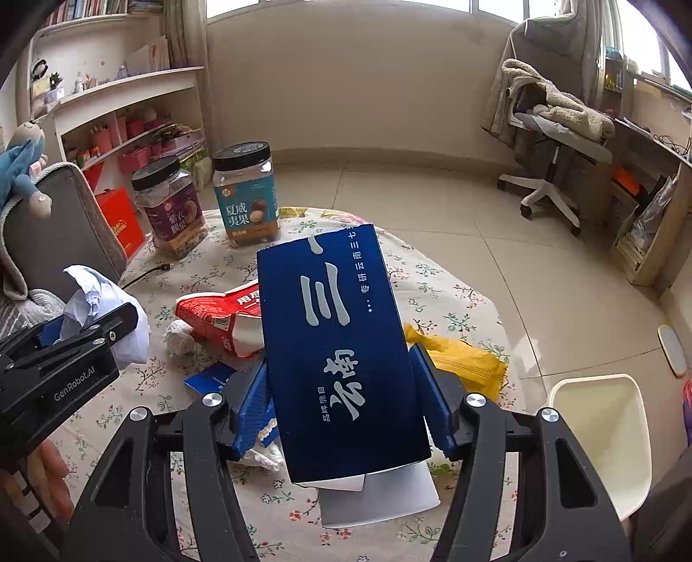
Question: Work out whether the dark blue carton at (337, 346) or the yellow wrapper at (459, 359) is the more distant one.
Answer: yellow wrapper

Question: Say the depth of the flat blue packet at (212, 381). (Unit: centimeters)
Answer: 22.3

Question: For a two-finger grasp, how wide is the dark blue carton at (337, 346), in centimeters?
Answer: 5.4

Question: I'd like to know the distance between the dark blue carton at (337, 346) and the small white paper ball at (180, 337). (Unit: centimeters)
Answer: 24.5

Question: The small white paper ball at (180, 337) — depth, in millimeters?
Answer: 255

